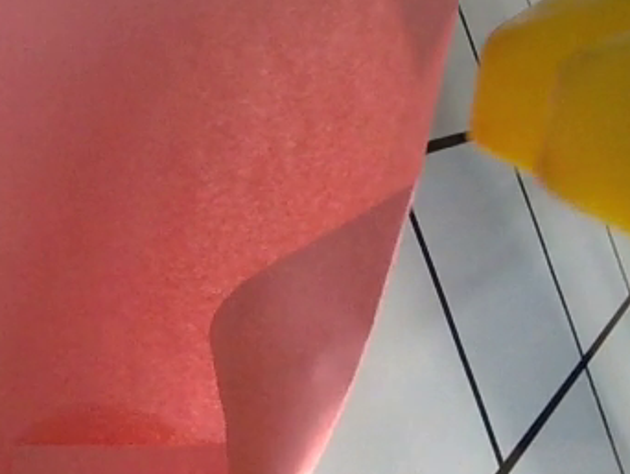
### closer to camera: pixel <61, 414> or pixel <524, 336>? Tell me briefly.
Pixel <61, 414> is closer to the camera.

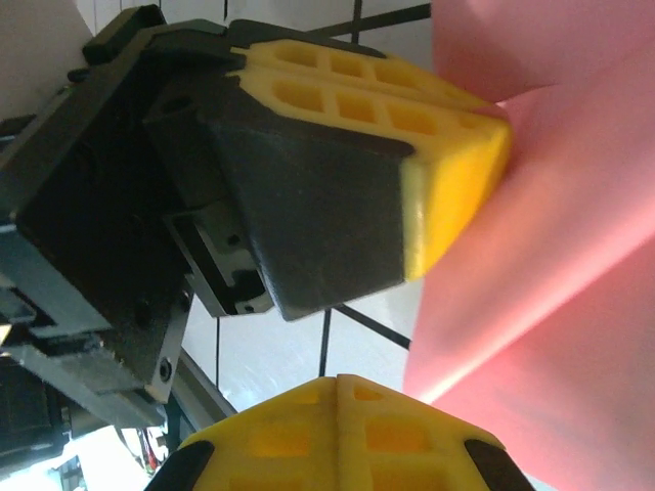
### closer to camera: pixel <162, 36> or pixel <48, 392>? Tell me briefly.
Pixel <162, 36> is closer to the camera.

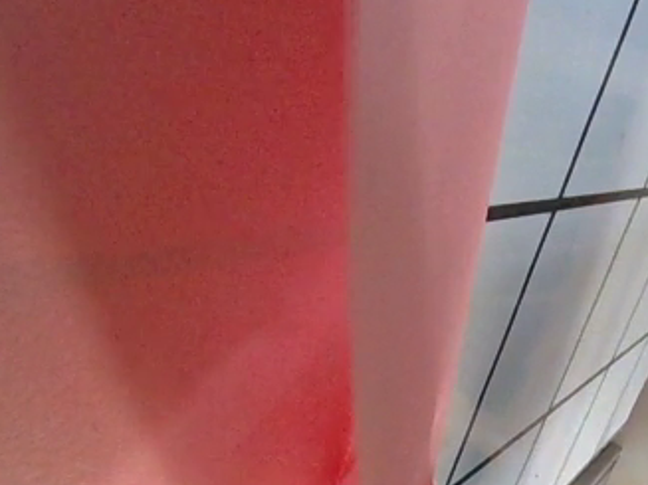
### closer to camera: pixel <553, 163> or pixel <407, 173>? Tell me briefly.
Pixel <407, 173> is closer to the camera.

